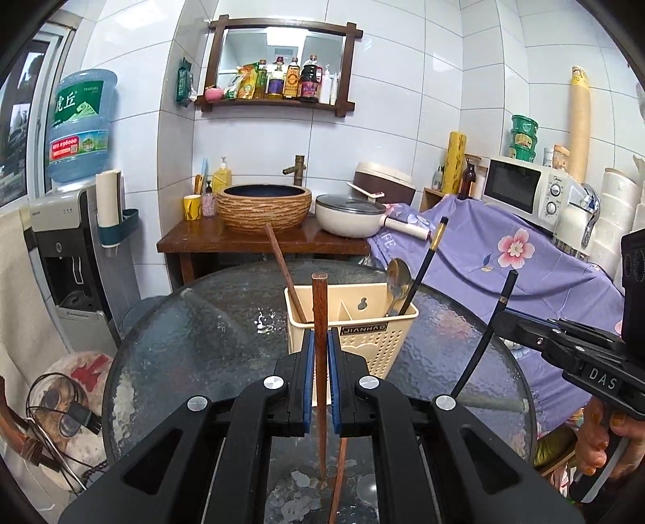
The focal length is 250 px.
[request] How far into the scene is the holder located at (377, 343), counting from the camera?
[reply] Around 267 millimetres.
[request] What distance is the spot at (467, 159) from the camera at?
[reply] Around 1060 millimetres.
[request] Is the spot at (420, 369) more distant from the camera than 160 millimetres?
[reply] Yes.
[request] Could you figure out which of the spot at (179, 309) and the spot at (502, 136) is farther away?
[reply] The spot at (502, 136).
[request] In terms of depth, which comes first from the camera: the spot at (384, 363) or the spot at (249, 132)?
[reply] The spot at (384, 363).
